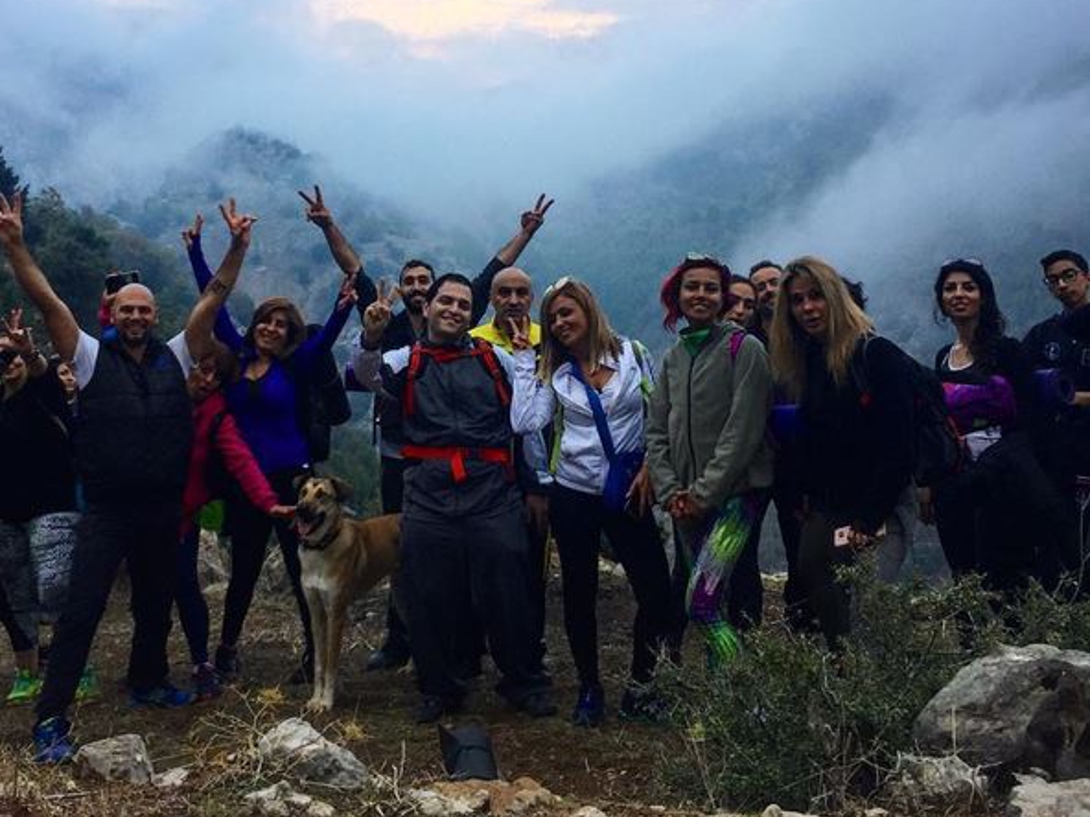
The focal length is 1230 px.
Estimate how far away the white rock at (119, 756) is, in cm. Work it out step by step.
Opposite edges: (74, 758), (150, 759)
Real span ≈ 28.5 cm
Span in pixels = √((150 − 74)² + (759 − 758)²) = 76 px
Distance from the camera = focal length × real span ÷ span in pixels = 1230 × 28.5 ÷ 76 = 461.2 cm
